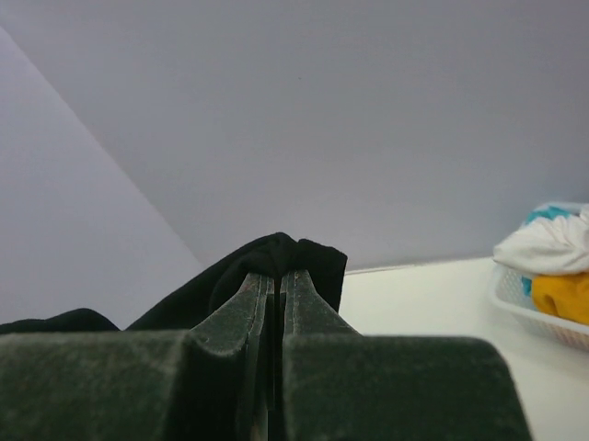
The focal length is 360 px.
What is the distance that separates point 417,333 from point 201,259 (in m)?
0.69

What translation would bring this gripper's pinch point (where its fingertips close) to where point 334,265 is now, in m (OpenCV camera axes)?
(0.022, -0.002, 0.001)

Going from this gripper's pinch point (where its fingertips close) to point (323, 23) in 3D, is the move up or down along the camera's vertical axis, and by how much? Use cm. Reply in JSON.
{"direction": "up", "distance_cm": 34.4}

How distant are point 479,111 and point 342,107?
234mm

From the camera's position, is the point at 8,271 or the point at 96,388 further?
the point at 8,271

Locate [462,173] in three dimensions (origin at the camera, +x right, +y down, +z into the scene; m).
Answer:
(0.313, -0.093, 0.680)

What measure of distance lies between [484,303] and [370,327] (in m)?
0.23

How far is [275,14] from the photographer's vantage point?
0.59 meters

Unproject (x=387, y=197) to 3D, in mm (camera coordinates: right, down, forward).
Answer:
(192, -54, 766)

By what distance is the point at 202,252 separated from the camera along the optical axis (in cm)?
109.2

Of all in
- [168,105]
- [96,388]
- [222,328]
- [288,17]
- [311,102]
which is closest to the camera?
[96,388]

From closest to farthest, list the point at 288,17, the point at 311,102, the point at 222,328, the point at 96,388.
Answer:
1. the point at 96,388
2. the point at 222,328
3. the point at 288,17
4. the point at 311,102

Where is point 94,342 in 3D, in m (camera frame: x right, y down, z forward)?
(-0.019, 0.011, 0.034)

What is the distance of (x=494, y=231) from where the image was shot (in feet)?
2.41

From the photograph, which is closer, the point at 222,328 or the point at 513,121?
the point at 222,328

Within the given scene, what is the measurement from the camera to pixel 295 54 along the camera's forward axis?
63.2 centimetres

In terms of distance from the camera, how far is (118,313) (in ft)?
2.88

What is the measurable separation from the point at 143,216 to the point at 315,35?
66.1 cm

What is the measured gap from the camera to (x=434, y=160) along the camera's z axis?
2.236 feet

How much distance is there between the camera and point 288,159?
2.568 feet

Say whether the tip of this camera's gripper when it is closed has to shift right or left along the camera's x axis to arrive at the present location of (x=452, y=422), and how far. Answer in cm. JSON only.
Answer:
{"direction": "right", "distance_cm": 1.9}

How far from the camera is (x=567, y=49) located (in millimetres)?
513

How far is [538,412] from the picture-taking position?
51.1 cm

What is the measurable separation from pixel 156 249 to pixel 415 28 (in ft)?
2.69

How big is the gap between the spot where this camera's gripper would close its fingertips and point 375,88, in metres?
0.56

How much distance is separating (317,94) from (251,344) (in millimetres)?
657

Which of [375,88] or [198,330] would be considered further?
[375,88]
